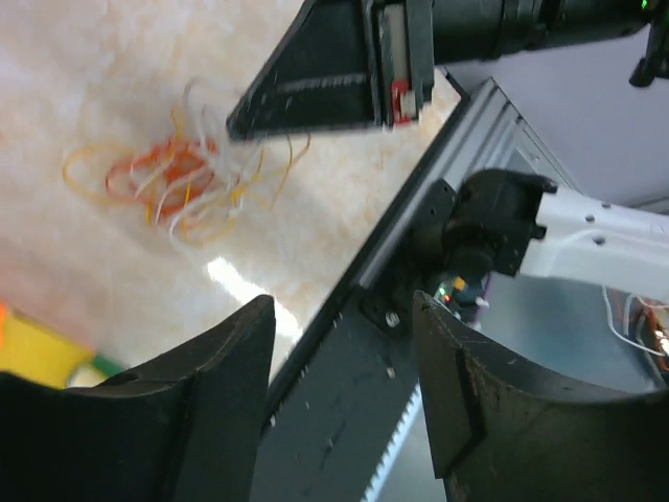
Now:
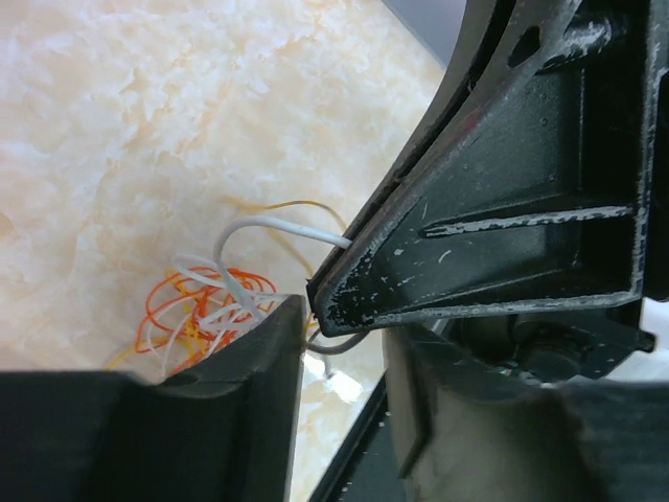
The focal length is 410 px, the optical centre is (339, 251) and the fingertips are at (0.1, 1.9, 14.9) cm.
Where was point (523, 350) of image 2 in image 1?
[451, 254]
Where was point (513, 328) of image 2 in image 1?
[444, 237]
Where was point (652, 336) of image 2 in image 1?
[544, 228]
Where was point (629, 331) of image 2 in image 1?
[524, 223]
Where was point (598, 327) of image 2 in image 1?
[500, 223]
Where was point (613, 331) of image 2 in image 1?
[512, 224]
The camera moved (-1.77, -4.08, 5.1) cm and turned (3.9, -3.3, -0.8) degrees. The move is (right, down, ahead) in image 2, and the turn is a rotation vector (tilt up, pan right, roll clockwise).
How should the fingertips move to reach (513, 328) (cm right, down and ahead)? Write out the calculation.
Same point in image 1: (444, 237)
Lens distortion: small
Without the rotation = (444, 237) rotated by (-3.9, 3.3, 0.8) degrees = (470, 267)
Parallax in y = 267 - 328 = -61 px
Pixels from centre = 267 - 251 = 16 px
Depth = (focal length * move down - pixels from centre * move ahead) / parallax = (410 * (-4.08) - 16 * 5.1) / (-61) = (-1672.8 - 81.6) / (-61) = -1754.4 / (-61) = 28.8 cm
Right of the camera = (x - centre x) * depth / focal length = (513 - 339) * 28.8 / 410 = 12.2 cm
Down from the camera = (y - centre y) * depth / focal length = (328 - 251) * 28.8 / 410 = 5.4 cm
Offset = (right, down, depth) - fingertips = (12.2, 5.4, 28.8) - (0.1, 1.9, 14.9) = (12.1, 3.5, 13.9) cm
Between the fingers? no
